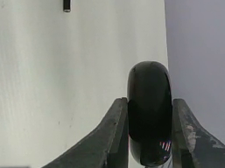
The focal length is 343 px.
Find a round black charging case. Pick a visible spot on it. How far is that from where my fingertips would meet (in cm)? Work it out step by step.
Where the fingertips would meet: at (150, 104), depth ~ 14.9 cm
Round black charging case: at (150, 114), depth ~ 14.0 cm
Ahead = object depth - fingertip depth = 14.0 - 14.9 = -0.9 cm
Right of the fingertips ~ 0.0 cm
Down from the fingertips ~ 0.3 cm
Straight-line distance = sqrt(ahead**2 + right**2 + down**2) = sqrt((-0.9)**2 + 0.0**2 + 0.3**2) = 0.9 cm
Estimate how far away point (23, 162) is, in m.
0.241
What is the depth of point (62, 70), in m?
0.299
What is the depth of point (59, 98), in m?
0.292
